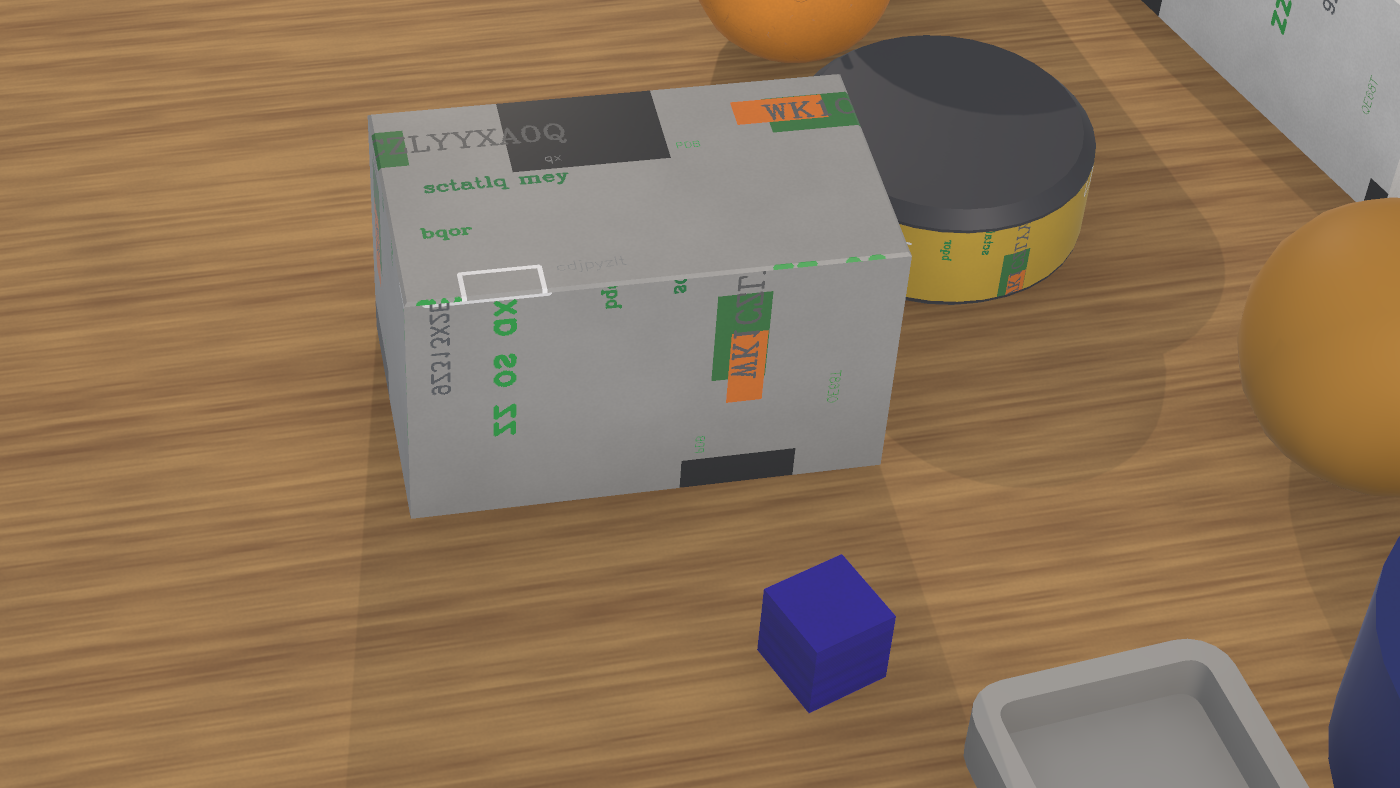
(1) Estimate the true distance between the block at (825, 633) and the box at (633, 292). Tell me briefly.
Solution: Around 3.6 inches.
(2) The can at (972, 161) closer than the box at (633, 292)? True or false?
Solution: False
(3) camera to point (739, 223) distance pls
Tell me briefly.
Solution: It's about 25.1 inches away.
